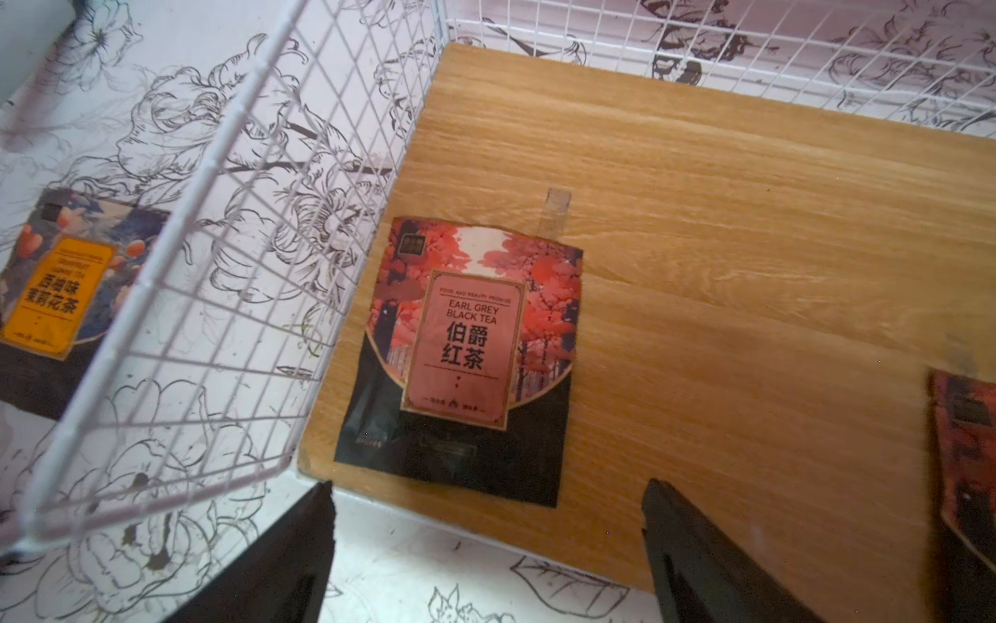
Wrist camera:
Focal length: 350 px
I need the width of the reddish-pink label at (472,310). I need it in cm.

Around 3.6 centimetres across.

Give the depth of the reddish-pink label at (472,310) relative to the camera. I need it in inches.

The depth is 5.2 inches.

